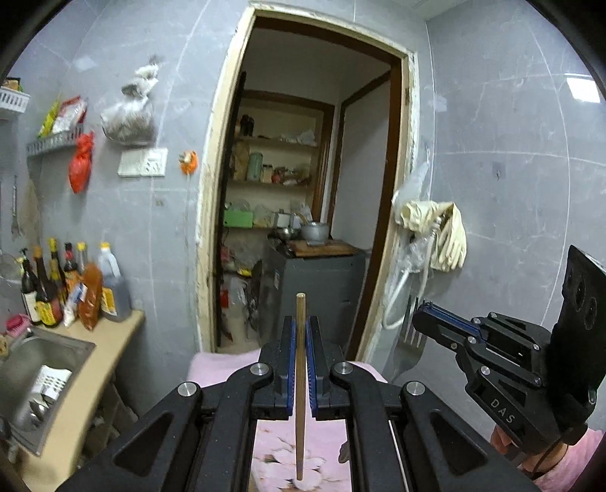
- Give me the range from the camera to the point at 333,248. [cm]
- It's roughly 129.3 cm from the lens.
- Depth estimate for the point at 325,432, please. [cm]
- Roughly 38.5 cm.
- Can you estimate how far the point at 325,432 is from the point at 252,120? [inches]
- It comes to 81.1 in.
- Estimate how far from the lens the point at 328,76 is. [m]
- Around 1.611 m.
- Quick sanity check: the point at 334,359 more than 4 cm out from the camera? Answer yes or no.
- Yes
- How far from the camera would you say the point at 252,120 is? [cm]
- Close to 166.7 cm.
